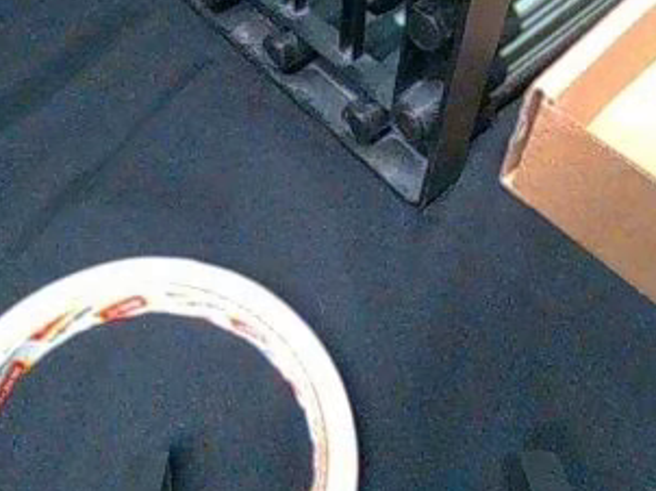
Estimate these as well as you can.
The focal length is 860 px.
**Question:** So is the point at (x=337, y=283) further from the camera than 300 mm, would you say?
**Answer:** No

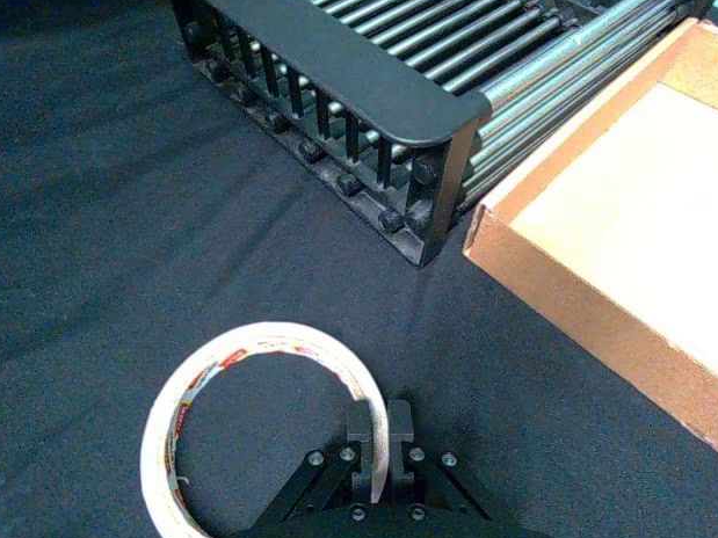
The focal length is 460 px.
**Question:** So is the point at (x=539, y=26) further from the camera than 240 mm, would you say?
**Answer:** Yes

